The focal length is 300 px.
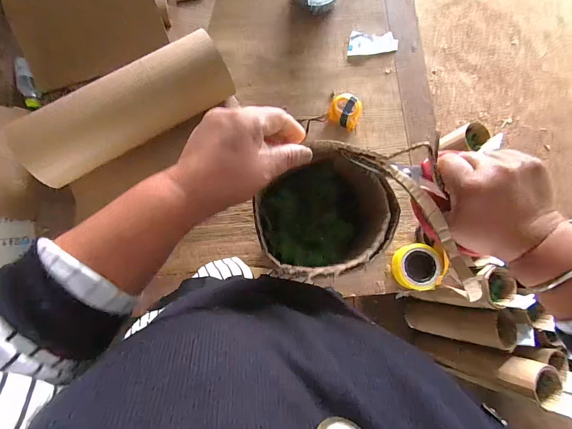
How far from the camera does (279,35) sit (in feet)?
2.588

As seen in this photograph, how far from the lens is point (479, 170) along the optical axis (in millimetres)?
263

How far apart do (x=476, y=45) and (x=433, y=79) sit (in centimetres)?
30.7

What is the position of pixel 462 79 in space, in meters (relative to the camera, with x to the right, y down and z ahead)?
(0.886, -0.681, 1.496)

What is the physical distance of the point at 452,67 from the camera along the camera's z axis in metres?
1.500

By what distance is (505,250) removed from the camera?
10.61 inches

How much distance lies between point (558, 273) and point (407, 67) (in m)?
0.704

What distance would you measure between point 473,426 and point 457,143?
0.992 metres

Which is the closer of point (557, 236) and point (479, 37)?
point (557, 236)

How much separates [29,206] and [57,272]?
2.407 feet

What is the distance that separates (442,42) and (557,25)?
56.2 cm

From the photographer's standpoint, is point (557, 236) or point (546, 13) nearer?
point (557, 236)

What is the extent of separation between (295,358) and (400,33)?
885 mm

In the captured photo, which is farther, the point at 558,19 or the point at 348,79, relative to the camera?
the point at 558,19

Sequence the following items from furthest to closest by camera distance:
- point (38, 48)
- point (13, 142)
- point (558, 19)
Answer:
point (558, 19) → point (38, 48) → point (13, 142)

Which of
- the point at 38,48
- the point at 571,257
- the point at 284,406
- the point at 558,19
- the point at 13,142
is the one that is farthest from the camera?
the point at 558,19

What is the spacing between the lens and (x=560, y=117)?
1490 mm

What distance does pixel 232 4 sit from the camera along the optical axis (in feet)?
2.603

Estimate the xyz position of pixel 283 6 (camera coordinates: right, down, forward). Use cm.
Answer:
(-0.6, -56.0, 80.0)

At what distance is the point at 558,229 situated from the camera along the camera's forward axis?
0.245m

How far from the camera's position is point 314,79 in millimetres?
775

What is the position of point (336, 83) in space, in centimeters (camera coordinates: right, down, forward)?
(13.2, -34.4, 78.3)

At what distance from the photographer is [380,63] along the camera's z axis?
79.5cm
